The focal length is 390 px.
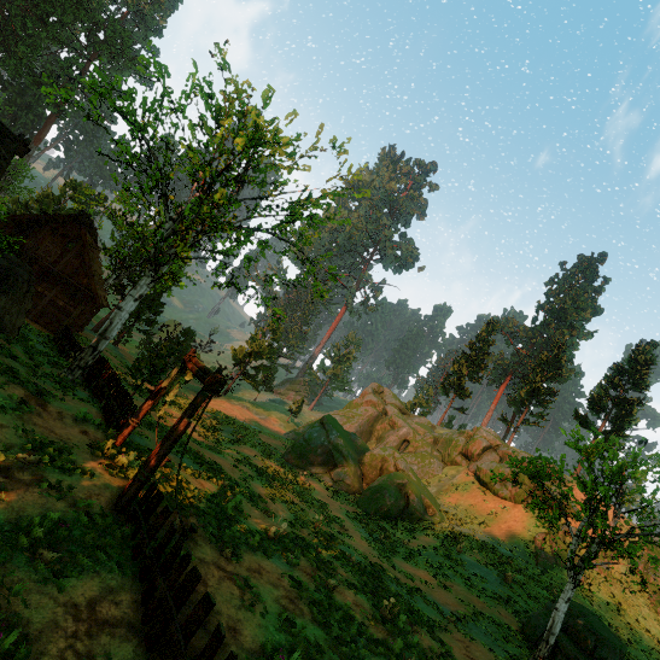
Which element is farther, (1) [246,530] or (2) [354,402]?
(2) [354,402]

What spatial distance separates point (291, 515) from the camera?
17.4 meters

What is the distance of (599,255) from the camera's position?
66.2 m

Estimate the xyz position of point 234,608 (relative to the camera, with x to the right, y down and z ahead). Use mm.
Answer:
(-2021, 5940, 8009)

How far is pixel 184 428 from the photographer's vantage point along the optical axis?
906 cm

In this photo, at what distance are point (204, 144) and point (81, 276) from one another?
56.7ft

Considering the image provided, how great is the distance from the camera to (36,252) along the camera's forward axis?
26924 mm

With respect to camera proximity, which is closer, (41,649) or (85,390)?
(41,649)

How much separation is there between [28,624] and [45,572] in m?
0.96

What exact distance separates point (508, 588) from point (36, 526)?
23.3 meters

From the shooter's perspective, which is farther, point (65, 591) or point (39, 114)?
point (39, 114)

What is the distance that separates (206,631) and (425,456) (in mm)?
34397

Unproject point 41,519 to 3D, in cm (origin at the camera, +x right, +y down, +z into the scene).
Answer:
(-542, 358, 718)

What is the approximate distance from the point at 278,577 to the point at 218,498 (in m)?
3.78

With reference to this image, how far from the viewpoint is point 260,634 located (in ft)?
25.4

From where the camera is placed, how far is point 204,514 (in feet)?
36.5

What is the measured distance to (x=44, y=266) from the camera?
26.8 meters

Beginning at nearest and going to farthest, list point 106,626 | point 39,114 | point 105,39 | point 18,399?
point 106,626, point 18,399, point 105,39, point 39,114

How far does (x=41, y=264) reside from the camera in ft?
87.7

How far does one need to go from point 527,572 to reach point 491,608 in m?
8.99

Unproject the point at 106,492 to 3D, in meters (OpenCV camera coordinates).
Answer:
(-5.24, 3.85, 8.98)

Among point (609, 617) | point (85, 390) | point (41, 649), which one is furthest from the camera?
point (609, 617)

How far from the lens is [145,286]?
1758 centimetres
